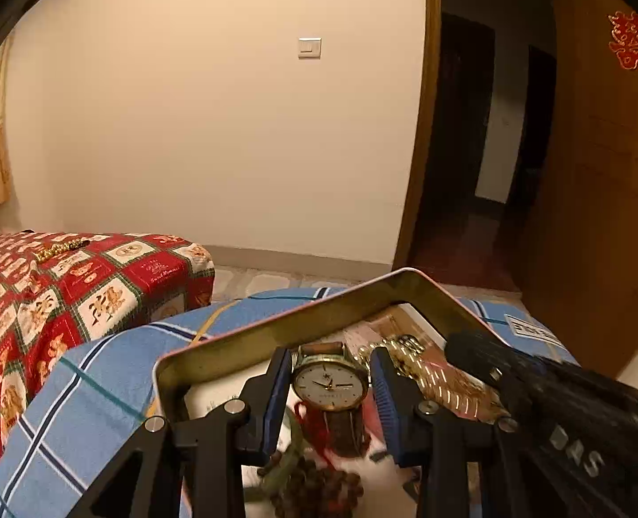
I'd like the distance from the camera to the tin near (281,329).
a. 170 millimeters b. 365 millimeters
a
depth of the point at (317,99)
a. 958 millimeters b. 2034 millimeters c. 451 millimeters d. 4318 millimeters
a
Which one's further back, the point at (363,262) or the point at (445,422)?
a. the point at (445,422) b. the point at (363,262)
b
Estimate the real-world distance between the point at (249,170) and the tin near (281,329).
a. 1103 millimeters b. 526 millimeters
a
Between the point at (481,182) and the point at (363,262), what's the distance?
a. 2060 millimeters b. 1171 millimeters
a
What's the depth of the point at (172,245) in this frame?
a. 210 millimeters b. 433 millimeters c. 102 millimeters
b
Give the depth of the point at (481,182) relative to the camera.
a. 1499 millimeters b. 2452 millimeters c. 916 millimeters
b
